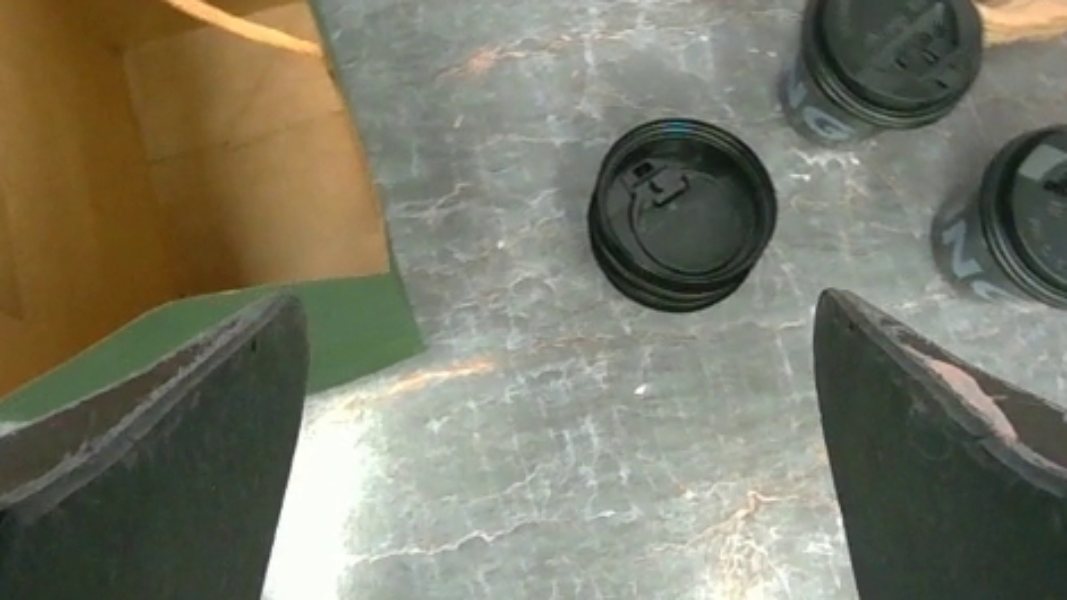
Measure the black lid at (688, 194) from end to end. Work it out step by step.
Real size ~ 9.9 cm
Edges: (636, 300), (721, 130)
Size in the image = sqrt((721 - 636)**2 + (300 - 130)**2) = 190 px
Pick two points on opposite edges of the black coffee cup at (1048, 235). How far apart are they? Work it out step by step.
Real size ~ 8.2 cm
Edges: (1041, 301), (1062, 128)
Size in the image = sqrt((1062 - 1041)**2 + (301 - 128)**2) = 174 px
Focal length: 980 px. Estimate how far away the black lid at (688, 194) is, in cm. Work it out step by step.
Distance = focal length * real size / size in the image = 980 * 9.9 / 190 = 51.1 cm
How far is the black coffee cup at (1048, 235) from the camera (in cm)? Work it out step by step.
Distance = focal length * real size / size in the image = 980 * 8.2 / 174 = 46.2 cm
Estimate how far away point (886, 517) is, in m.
0.115
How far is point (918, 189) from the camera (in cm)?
56.0
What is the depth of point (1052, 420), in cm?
9.4
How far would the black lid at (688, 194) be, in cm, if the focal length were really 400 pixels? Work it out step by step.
Distance = focal length * real size / size in the image = 400 * 9.9 / 190 = 20.8 cm
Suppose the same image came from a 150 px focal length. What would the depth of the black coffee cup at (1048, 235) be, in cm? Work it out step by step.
Distance = focal length * real size / size in the image = 150 * 8.2 / 174 = 7.1 cm
